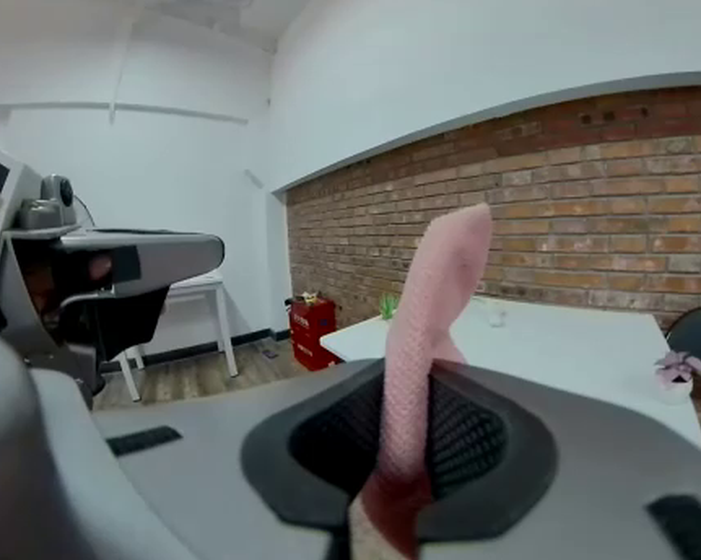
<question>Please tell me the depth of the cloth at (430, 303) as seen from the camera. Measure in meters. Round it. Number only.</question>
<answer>0.10</answer>
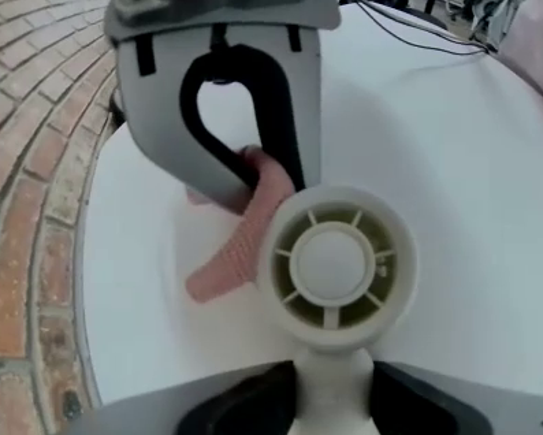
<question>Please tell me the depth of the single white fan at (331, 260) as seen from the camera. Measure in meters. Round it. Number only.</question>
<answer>0.08</answer>
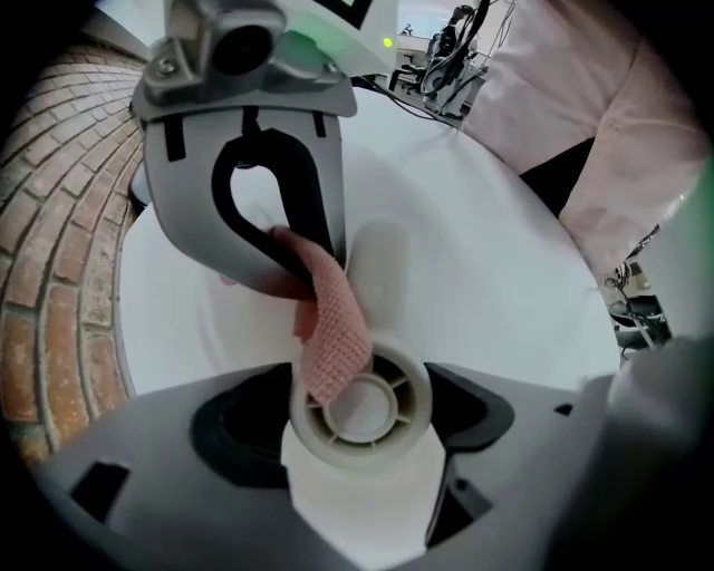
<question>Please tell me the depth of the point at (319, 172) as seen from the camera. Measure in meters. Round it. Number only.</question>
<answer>0.08</answer>
